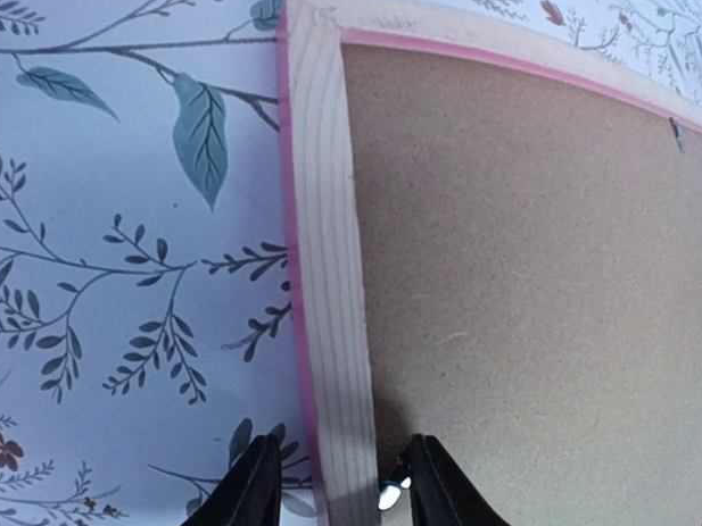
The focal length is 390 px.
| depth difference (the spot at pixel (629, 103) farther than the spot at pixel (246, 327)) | 4.9 cm |
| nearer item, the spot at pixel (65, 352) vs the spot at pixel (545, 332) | The spot at pixel (65, 352) |
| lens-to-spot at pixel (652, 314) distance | 14.0 cm |
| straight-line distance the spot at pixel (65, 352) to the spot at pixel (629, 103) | 24.9 cm |
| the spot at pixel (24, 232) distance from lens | 8.1 cm |
